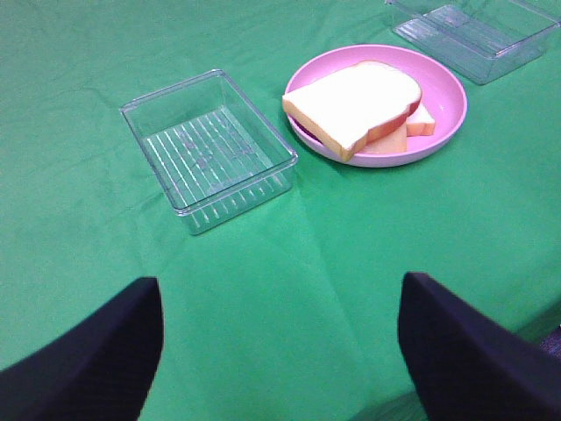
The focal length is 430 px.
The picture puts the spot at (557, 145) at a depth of 0.486 metres.
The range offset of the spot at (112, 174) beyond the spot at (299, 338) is 0.142 metres.
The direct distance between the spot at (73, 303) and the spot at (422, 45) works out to 0.547 metres.
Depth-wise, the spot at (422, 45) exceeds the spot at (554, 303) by 0.240 metres.
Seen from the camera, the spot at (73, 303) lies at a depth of 0.398 metres.
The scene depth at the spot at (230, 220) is 0.448 metres.
